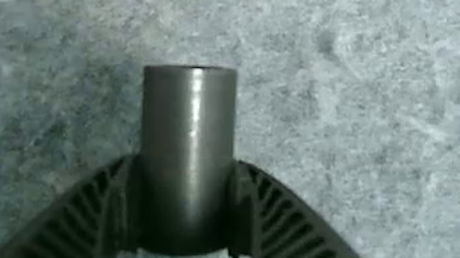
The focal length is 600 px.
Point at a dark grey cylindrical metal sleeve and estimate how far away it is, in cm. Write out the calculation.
Location: (190, 100)
Endpoints: (183, 255), (189, 68)
Apparent span = √((189 - 183)² + (255 - 68)²) = 187 px
Actual span ≈ 3.3 cm
Depth = focal length × actual span / apparent span = 600 × 3.3 / 187 = 10.6 cm
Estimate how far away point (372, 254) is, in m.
0.17
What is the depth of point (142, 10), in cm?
21.0
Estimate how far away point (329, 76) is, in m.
0.19
